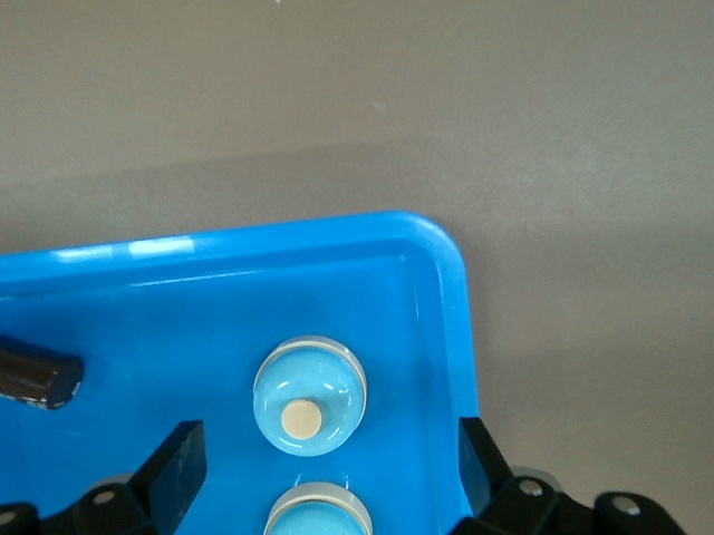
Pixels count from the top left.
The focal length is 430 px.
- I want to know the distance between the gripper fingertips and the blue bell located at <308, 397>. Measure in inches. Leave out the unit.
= 2.2
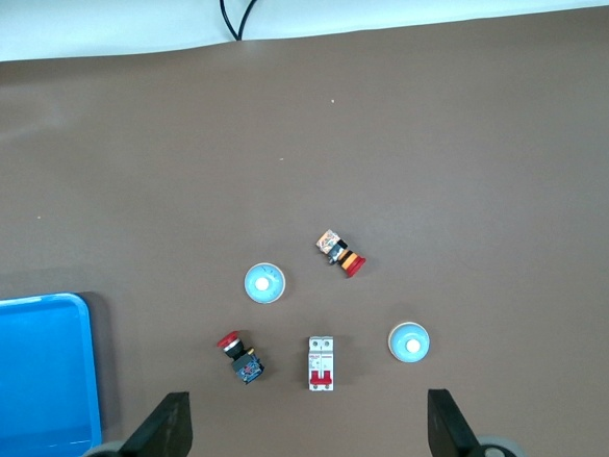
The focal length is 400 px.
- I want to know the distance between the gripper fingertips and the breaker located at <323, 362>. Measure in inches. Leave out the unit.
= 16.9
